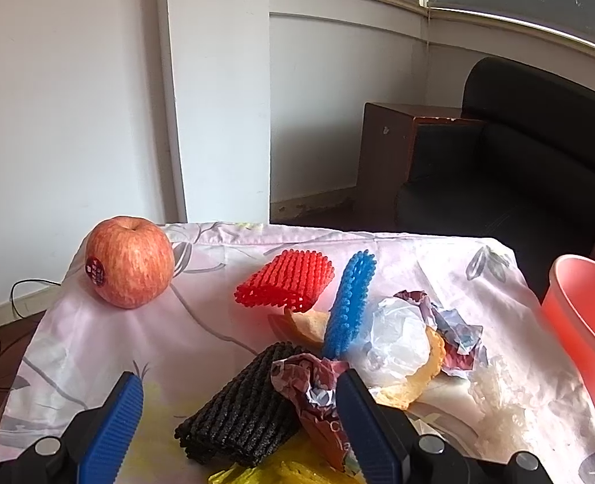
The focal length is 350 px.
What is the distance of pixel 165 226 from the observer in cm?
38.1

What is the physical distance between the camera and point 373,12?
3.954 feet

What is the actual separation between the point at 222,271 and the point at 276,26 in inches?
41.83

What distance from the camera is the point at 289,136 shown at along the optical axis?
132.1 cm

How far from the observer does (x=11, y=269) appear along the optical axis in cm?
80.0

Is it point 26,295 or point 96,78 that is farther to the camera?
point 26,295

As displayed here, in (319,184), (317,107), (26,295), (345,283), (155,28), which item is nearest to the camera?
(345,283)

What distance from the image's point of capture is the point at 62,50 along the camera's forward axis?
646 mm

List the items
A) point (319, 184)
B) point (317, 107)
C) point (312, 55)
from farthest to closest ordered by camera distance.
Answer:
point (319, 184)
point (317, 107)
point (312, 55)

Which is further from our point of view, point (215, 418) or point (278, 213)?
point (278, 213)

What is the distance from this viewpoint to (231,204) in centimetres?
103.5

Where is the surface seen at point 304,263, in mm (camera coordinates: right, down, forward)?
(6, 19, 305)

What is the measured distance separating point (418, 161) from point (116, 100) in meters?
0.836

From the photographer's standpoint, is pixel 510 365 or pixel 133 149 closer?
pixel 510 365

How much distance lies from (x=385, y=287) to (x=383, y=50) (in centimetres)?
138.2

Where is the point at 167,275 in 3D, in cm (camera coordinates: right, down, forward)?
(-11.4, 2.9, 29.4)

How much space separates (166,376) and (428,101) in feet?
5.937

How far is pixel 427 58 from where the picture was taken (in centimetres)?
151.9

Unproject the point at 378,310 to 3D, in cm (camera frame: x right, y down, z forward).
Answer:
(5.2, 4.2, 21.5)

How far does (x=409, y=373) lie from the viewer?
0.208 meters

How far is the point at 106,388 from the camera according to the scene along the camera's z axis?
212 mm

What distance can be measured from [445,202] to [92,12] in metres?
1.030

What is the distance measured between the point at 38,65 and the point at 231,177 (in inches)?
24.94
